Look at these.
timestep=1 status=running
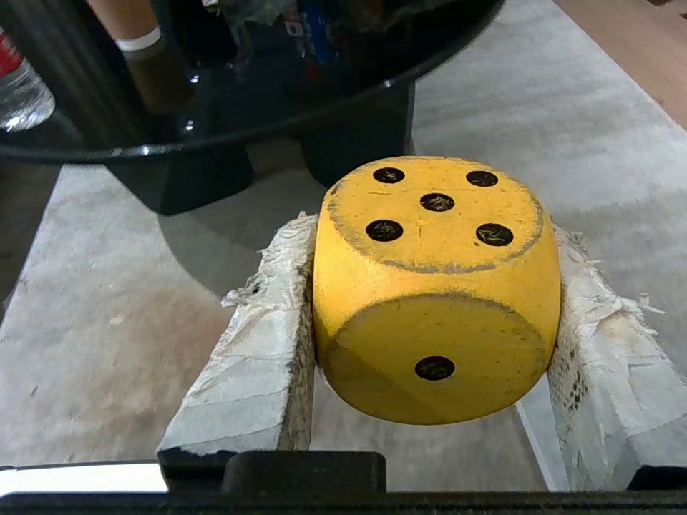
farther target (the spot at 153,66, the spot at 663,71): the spot at 663,71
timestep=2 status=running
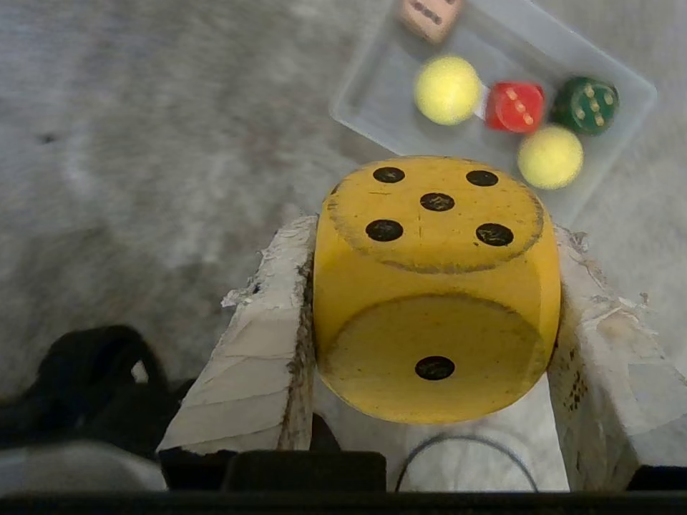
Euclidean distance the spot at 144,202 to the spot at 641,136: 57.5 centimetres
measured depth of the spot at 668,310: 57.1 centimetres
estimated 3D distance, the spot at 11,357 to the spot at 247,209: 36.4 centimetres
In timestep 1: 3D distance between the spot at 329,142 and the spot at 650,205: 65.7 centimetres
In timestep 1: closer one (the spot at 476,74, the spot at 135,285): the spot at 135,285
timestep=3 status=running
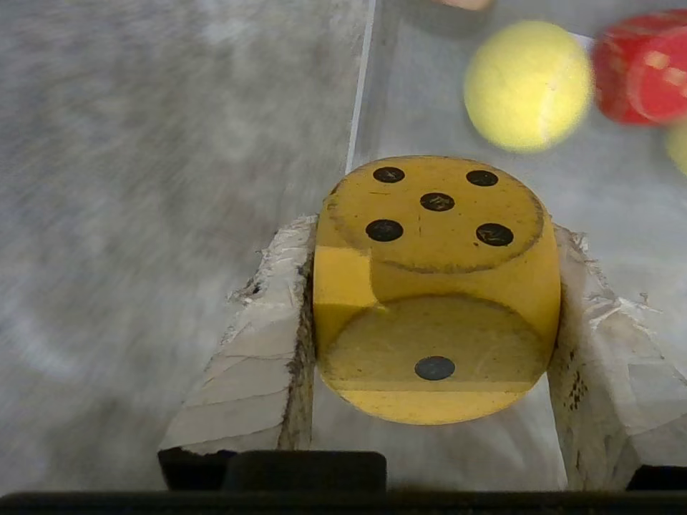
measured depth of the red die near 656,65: 21.7 centimetres
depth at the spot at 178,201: 31.6 centimetres
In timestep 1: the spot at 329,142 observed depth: 90.6 centimetres
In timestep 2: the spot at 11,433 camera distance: 37.3 centimetres
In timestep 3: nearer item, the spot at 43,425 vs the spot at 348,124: the spot at 348,124
